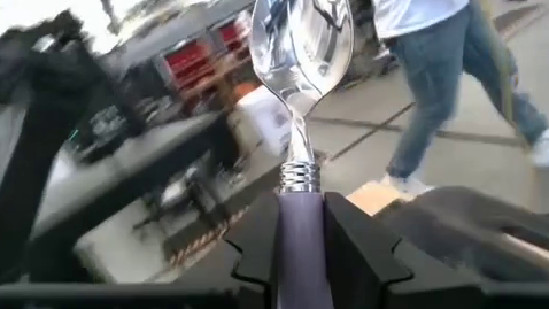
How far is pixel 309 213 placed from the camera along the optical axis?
90 millimetres

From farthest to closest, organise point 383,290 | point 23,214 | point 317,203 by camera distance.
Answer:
point 23,214
point 317,203
point 383,290

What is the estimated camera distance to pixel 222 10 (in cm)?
337.1

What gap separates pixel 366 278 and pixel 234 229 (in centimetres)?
2.9

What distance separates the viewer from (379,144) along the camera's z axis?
7.606 feet

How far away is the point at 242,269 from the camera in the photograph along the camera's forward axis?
0.06 meters

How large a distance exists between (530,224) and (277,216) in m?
0.19

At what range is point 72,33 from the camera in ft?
1.11

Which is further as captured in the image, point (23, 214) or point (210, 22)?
point (210, 22)

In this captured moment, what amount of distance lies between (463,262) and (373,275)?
19.7cm

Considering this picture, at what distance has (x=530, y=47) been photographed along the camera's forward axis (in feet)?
8.28

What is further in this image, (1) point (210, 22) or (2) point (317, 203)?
(1) point (210, 22)

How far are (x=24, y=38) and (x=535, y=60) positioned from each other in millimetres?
2770

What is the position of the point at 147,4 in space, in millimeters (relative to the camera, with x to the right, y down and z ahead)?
(-1115, -1320, 3230)

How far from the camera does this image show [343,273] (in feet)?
0.28

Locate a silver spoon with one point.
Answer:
[300, 22]

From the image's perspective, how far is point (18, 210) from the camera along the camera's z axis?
294mm

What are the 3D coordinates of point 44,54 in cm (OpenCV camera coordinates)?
(-19.9, -8.6, 31.6)
